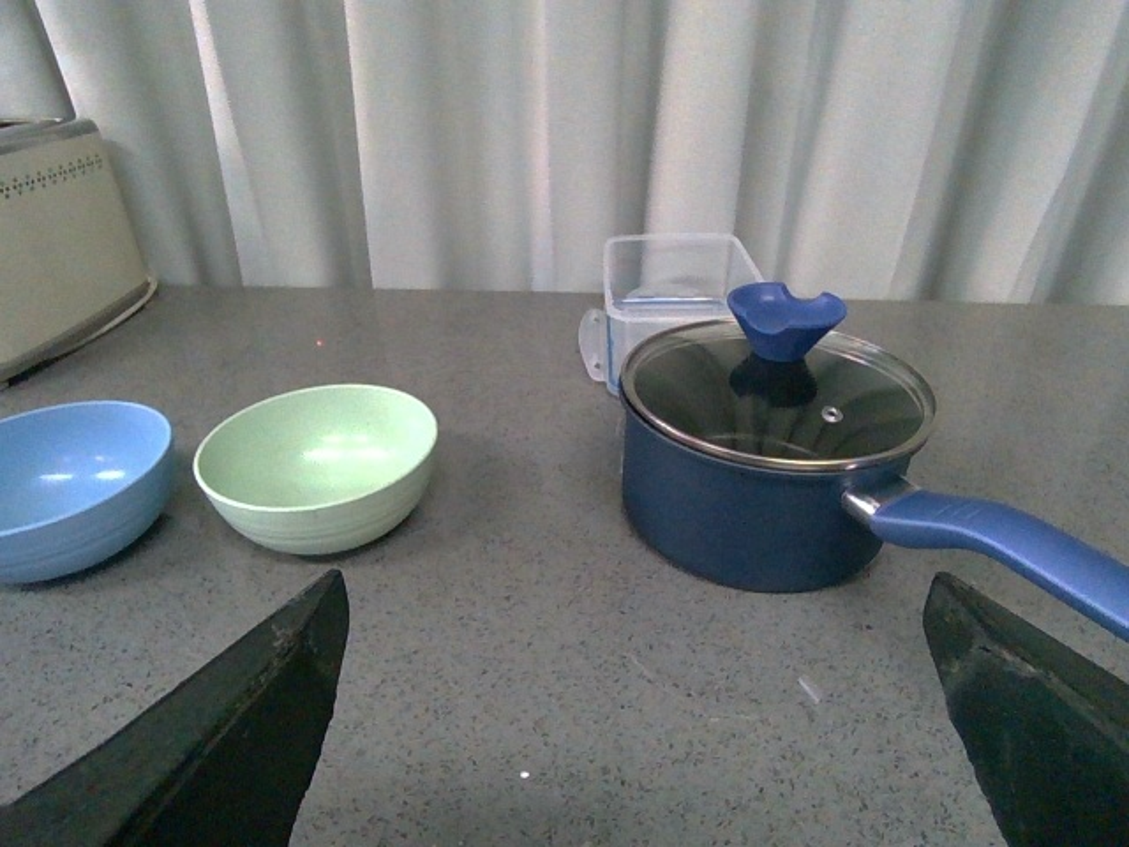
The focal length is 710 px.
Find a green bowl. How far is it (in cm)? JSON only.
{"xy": [320, 468], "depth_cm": 45.0}
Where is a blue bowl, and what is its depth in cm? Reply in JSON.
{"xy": [83, 466], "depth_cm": 43.6}
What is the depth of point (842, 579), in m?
0.373
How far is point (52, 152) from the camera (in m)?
0.598
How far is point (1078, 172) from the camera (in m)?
0.683
